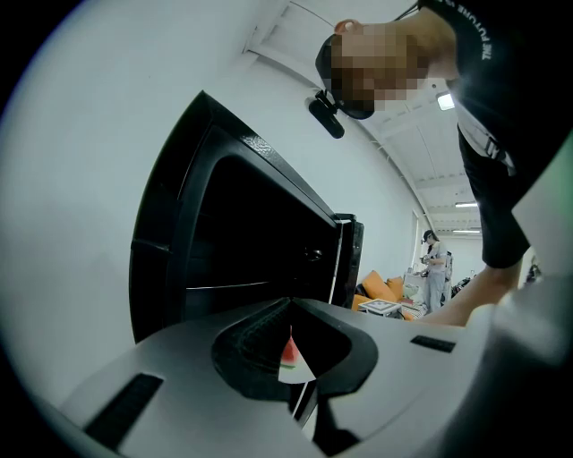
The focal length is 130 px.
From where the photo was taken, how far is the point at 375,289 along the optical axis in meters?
1.440

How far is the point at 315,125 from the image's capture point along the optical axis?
1155mm

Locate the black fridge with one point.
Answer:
[227,237]

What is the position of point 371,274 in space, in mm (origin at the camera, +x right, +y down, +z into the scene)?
(1075, 577, 1537)

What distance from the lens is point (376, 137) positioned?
150.5cm

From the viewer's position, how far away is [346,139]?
1357mm

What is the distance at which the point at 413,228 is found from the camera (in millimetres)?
2286

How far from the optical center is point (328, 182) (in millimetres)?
1209

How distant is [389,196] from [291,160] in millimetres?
1713

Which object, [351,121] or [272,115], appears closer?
[272,115]

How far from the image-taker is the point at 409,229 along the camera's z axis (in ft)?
7.354

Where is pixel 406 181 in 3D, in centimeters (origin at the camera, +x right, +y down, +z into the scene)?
(235.3, -96.0, 207.2)

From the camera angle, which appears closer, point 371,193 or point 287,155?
point 287,155

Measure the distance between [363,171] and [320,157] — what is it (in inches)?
28.54

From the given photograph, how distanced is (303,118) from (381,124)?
4.031 feet

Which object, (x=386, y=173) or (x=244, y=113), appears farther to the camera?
(x=386, y=173)

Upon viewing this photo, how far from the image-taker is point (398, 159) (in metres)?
1.834

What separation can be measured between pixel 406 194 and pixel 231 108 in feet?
10.157
